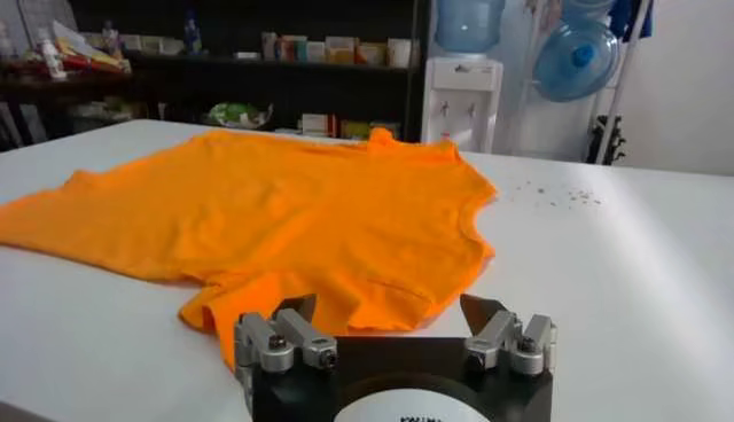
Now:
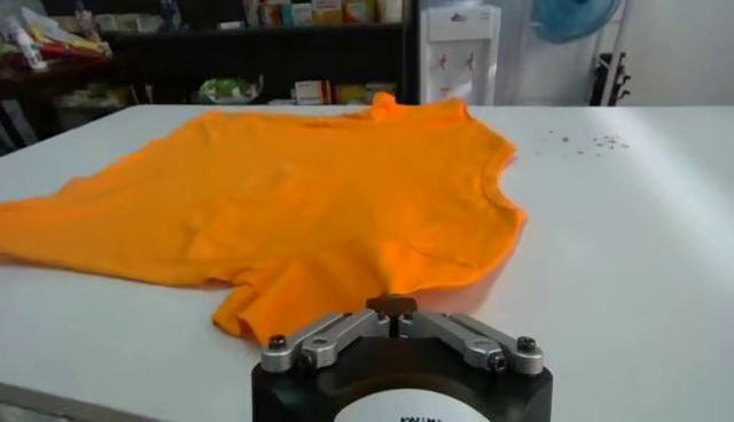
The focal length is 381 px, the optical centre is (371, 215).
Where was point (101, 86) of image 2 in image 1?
[116, 100]
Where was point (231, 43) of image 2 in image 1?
[245, 71]
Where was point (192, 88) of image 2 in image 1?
[202, 110]
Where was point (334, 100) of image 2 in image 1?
[338, 134]
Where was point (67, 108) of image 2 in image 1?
[80, 117]
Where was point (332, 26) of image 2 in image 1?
[342, 65]
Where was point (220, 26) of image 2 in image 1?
[237, 55]
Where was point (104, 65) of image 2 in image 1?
[121, 81]
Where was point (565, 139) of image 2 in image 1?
[543, 190]
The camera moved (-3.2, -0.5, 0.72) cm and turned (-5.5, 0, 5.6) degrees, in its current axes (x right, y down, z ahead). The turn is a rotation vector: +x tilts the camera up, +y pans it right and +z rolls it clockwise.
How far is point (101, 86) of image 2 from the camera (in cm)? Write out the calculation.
Same point in image 1: (116, 100)
Lens distortion: small
Without the rotation = (116, 100) rotated by (5.5, 0, -5.6) degrees = (96, 86)
Disparity in x = 96 - 101 = -5 px, too small to triangulate
Estimated depth ~ 229.6 cm
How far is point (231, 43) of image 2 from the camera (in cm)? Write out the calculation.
Same point in image 1: (245, 71)
Lens distortion: small
Without the rotation = (245, 71) rotated by (5.5, 0, -5.6) degrees = (224, 41)
Disparity in x = 224 - 231 = -7 px, too small to triangulate
Estimated depth ~ 197.9 cm
